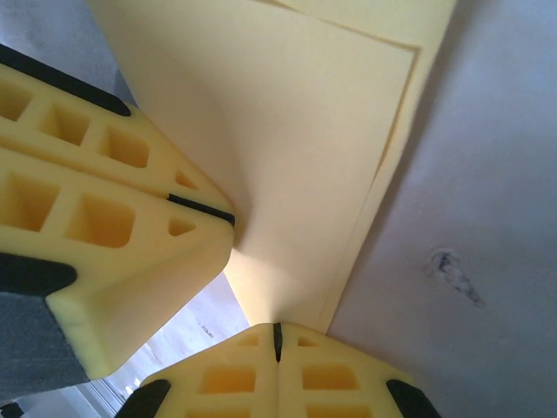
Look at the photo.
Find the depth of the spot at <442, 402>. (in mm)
71
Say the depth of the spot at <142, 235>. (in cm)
6
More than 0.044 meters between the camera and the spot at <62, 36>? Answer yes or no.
Yes
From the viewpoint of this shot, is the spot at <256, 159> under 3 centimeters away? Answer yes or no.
No
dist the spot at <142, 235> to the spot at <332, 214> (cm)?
4
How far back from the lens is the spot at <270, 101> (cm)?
7
